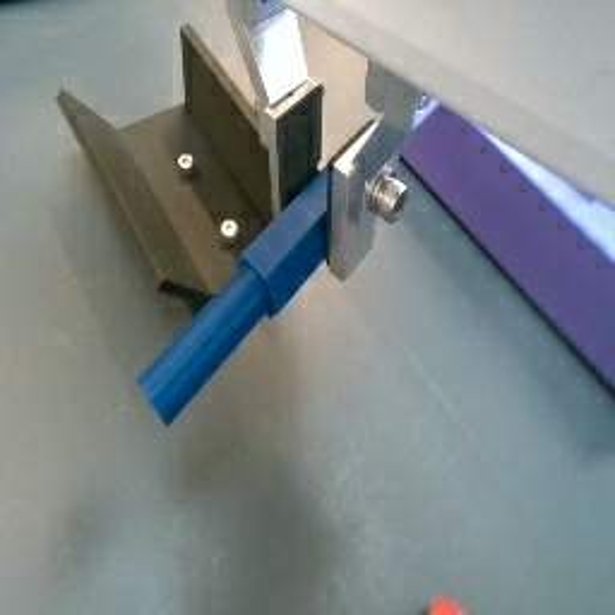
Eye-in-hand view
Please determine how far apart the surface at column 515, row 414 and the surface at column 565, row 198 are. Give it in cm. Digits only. 10.2
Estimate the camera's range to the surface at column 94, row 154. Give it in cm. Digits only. 19.7
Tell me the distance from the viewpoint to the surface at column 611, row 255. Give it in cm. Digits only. 20.9
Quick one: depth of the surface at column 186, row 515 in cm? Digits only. 16.8
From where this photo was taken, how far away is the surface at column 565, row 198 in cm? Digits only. 22.3
